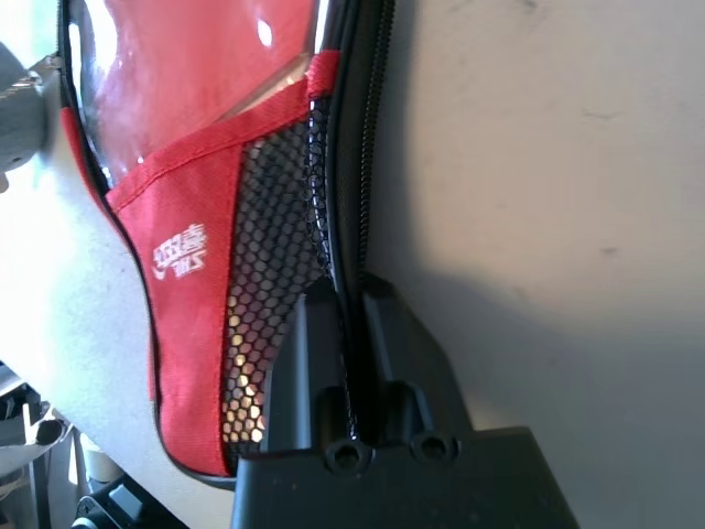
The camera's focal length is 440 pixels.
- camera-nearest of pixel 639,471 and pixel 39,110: pixel 639,471
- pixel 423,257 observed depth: 135 mm
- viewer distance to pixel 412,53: 133 mm
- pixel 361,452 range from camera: 67 mm
